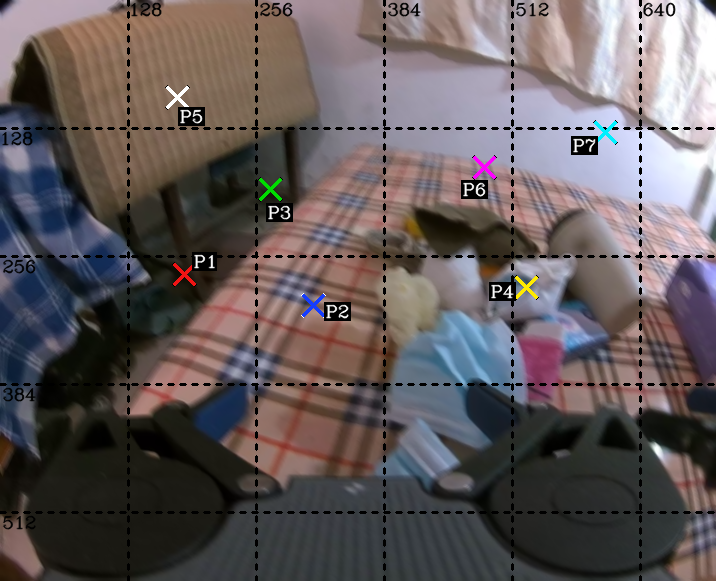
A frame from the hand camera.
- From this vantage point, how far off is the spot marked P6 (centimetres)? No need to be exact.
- ~54 cm
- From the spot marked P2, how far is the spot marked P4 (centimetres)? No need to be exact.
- ~19 cm
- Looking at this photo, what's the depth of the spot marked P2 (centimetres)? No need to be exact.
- ~31 cm
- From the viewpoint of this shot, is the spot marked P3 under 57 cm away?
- Nope
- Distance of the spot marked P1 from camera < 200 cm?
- Yep
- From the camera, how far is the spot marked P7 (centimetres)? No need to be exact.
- ~83 cm
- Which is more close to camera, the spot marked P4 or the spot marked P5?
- The spot marked P4
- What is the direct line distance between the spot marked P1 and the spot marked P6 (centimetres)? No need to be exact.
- ~92 cm
